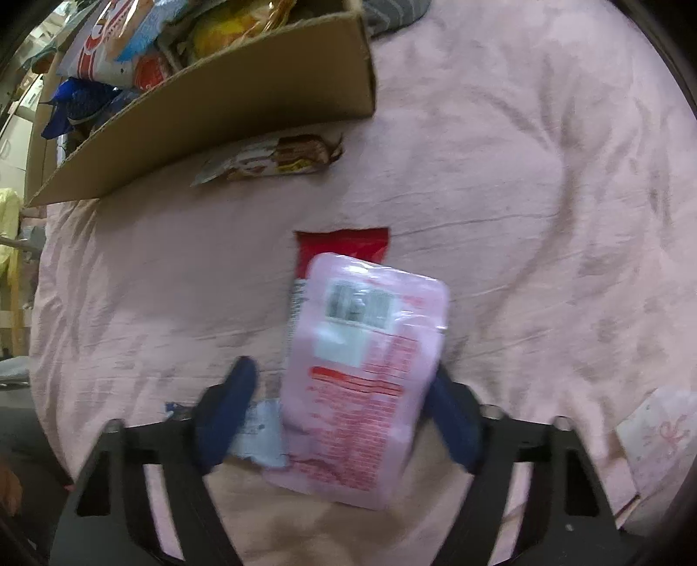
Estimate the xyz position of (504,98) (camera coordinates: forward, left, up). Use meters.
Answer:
(0.108, -0.102, 0.118)

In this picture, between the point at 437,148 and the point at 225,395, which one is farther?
the point at 437,148

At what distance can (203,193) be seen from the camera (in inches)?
5.32

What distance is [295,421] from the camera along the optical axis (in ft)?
0.327

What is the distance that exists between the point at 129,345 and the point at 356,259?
0.512 feet

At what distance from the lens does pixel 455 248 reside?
0.109 meters

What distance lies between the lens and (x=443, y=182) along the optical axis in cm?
11.2

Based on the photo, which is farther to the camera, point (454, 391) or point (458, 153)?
point (458, 153)

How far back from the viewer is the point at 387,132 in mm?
121

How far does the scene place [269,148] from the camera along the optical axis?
0.117 meters

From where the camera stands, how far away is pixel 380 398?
95 millimetres

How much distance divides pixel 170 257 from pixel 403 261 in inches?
5.10

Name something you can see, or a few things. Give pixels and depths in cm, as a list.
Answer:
- pink packet (370, 370): 9.6 cm
- red packet (342, 250): 11.6 cm

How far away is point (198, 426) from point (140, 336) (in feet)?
0.354

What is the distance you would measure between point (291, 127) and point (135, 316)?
151mm

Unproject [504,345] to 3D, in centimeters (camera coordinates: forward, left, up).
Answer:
(9.9, -7.3, -2.4)

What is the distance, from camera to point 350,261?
0.104 m
